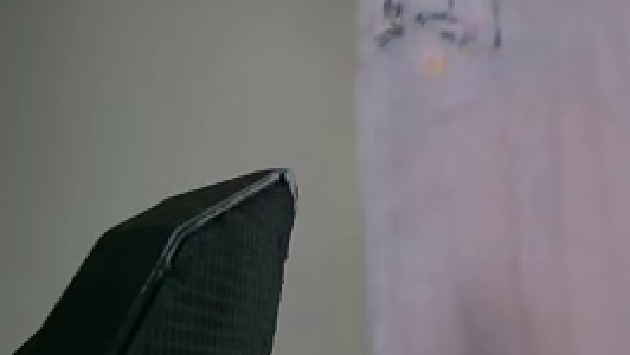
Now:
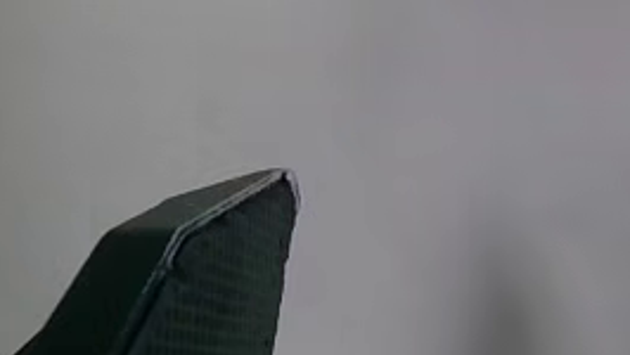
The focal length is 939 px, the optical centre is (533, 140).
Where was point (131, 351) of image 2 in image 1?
on the gripper
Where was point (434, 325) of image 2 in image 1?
out of view
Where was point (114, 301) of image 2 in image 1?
on the gripper
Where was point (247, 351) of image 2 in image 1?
on the gripper
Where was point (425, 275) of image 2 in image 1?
out of view
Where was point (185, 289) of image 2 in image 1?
on the gripper
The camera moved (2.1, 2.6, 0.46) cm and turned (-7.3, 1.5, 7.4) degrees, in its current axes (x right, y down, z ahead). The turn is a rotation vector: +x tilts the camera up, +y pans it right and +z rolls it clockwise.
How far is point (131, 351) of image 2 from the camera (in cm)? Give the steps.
Match in image 1: it moves with the camera, so can't triangulate
Estimated depth ≈ 6.3 cm
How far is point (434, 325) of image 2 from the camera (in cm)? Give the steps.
Match in image 1: out of view, so can't triangulate
Estimated depth ≈ 15.1 cm
